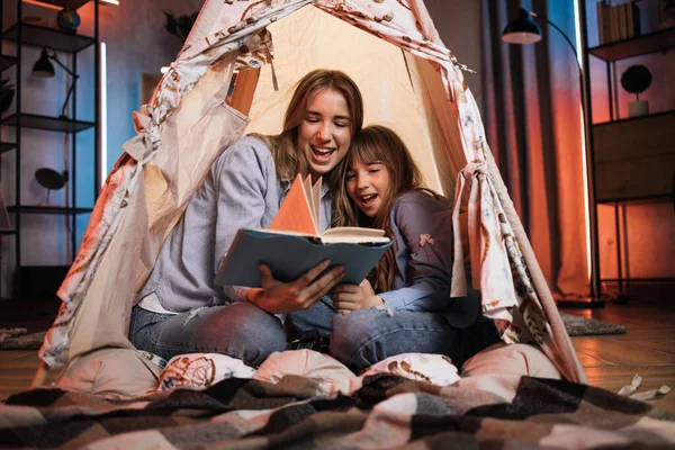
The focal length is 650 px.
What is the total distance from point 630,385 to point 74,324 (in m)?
1.10

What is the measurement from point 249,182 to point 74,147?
10.6ft

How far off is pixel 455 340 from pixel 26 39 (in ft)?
12.1

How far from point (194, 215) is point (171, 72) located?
1.09ft

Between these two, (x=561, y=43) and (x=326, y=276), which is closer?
(x=326, y=276)

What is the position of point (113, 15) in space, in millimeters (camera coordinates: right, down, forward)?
(-1508, -1409, 4344)

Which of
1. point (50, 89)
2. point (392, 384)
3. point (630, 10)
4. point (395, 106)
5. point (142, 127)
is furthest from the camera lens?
point (50, 89)

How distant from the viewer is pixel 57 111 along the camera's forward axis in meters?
4.24

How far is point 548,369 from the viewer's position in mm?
1177

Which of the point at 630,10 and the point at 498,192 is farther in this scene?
the point at 630,10

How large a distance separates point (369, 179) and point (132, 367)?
0.72m

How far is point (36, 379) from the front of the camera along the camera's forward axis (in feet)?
3.86

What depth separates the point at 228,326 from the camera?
50.3 inches

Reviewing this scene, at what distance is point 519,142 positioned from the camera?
3.95 meters

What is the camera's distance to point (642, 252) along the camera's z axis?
3.60 m

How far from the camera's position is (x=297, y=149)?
5.30 feet

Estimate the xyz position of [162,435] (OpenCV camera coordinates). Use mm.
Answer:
(-216, 260, 797)

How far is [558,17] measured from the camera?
3795 millimetres

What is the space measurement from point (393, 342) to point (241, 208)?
17.0 inches

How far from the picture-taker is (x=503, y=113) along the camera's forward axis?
13.1ft

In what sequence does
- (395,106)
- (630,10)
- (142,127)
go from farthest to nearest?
(630,10) → (395,106) → (142,127)

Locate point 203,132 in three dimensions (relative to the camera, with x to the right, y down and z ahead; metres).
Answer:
(-0.31, -0.21, 1.49)

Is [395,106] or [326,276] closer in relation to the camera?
[326,276]
